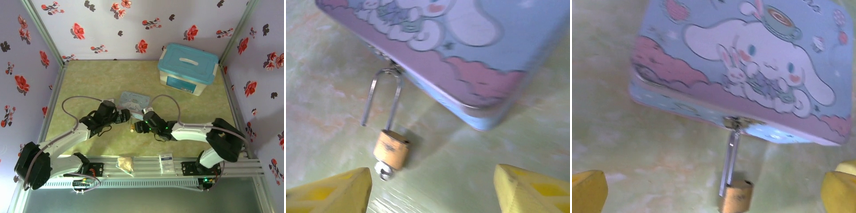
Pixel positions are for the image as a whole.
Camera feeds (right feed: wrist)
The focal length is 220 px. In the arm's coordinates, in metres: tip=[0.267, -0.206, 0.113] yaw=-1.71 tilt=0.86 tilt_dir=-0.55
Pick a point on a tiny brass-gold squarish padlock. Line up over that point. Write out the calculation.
Tiny brass-gold squarish padlock: at (736, 196)
Where the gripper would land: (664, 162)
Gap right in the image ≈ 0.060 m
Gap up in the image ≈ -0.028 m
Image right, in the arm's axes = (cos(yaw), sin(yaw)) = (cos(-1.71), sin(-1.71)) = (-0.139, -0.990)
Image up, in the arm's axes = (-sin(yaw), cos(yaw)) = (0.990, -0.139)
Move = gap right * image right + gap up * image up = 0.060 * (-0.139, -0.990) + (-0.028) * (0.990, -0.139) = (-0.036, -0.056) m
Target = tip + move = (0.267, -0.206) + (-0.036, -0.056) = (0.231, -0.262) m
Distance to move = sqrt((-0.036)^2 + (-0.056)^2) = 0.067 m
Lined up before the move (within 0.02 m)? 0.067 >= 0.02, so no
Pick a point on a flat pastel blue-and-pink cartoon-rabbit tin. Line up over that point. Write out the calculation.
Flat pastel blue-and-pink cartoon-rabbit tin: at (754, 63)
Where the gripper would land: (664, 162)
Gap right in the image ≈ 0.040 m
Gap up in the image ≈ 0.067 m
Image right, in the arm's axes = (cos(yaw), sin(yaw)) = (cos(-1.71), sin(-1.71)) = (-0.139, -0.990)
Image up, in the arm's axes = (-sin(yaw), cos(yaw)) = (0.990, -0.139)
Move = gap right * image right + gap up * image up = 0.040 * (-0.139, -0.990) + 0.067 * (0.990, -0.139) = (0.061, -0.049) m
Target = tip + move = (0.267, -0.206) + (0.061, -0.049) = (0.328, -0.255) m
Distance to move = sqrt(0.061^2 + (-0.049)^2) = 0.078 m
Lined up before the move (within 0.02 m)? 0.078 >= 0.02, so no
